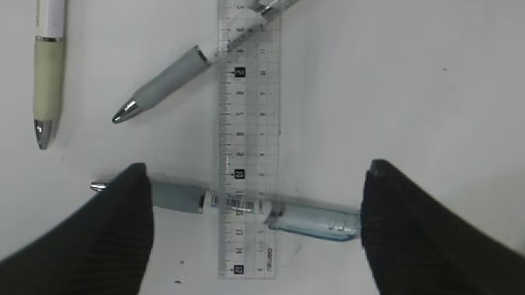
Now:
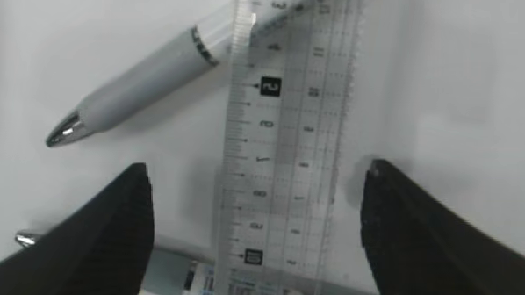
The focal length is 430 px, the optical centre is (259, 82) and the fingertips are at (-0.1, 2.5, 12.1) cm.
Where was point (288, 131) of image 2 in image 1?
[251, 95]
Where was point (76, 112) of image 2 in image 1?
[132, 99]
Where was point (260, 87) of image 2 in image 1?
[234, 73]
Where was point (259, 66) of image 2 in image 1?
[233, 61]
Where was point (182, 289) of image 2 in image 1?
[197, 207]
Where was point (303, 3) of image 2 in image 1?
[252, 27]
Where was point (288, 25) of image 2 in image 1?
[245, 39]
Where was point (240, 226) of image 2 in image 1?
[231, 155]
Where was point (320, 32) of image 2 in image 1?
[262, 41]
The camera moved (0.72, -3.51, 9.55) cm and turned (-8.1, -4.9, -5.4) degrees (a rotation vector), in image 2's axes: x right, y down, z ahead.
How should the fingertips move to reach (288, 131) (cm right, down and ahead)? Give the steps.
In image 1: (251, 95)
Lens distortion: small
With the camera's turn undone = (251, 95) rotated by (8.1, 4.9, 5.4) degrees = (290, 35)
Shift in y = 35 − 131 = -96 px
Pixels from centre = 35 − 82 = -47 px
Depth = (focal length × move down − pixels from centre × move ahead) / shift = (430 × (-3.51) − (-47) × 9.55) / (-96) = (-1509.3 − (-448.85)) / (-96) = -1060.45 / (-96) = 11.0 cm
Right of the camera = (x − centre x) × depth / focal length = (288 − 259) × 11.0 / 430 = 0.7 cm
Down from the camera = (y − centre y) × depth / focal length = (131 − 82) × 11.0 / 430 = 1.3 cm
From the fingertips = (right, down, depth) − fingertips = (0.7, 1.3, 11.0) − (-0.1, 2.5, 12.1) = (0.8, -1.2, -1.1) cm
Is that point where the fingertips would close? maybe
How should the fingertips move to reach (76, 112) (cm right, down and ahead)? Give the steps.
In image 1: (132, 99)
Lens distortion: small
With the camera's turn undone = (132, 99) rotated by (8.1, 4.9, 5.4) degrees = (172, 28)
Shift in x = 172 − 76 = 96 px
Pixels from centre = 172 − 259 = -87 px
Depth = (focal length × move right − pixels from centre × move ahead) / shift = (430 × 0.72 − (-87) × 9.55) / 96 = (309.6 − (-830.85)) / 96 = 1140.45 / 96 = 11.9 cm
Right of the camera = (x − centre x) × depth / focal length = (76 − 259) × 11.9 / 430 = -5.1 cm
Down from the camera = (y − centre y) × depth / focal length = (112 − 82) × 11.9 / 430 = 0.8 cm
From the fingertips = (right, down, depth) − fingertips = (-5.1, 0.8, 11.9) − (-0.1, 2.5, 12.1) = (-5.0, -1.7, -0.2) cm
Is that point where the fingertips would close? maybe
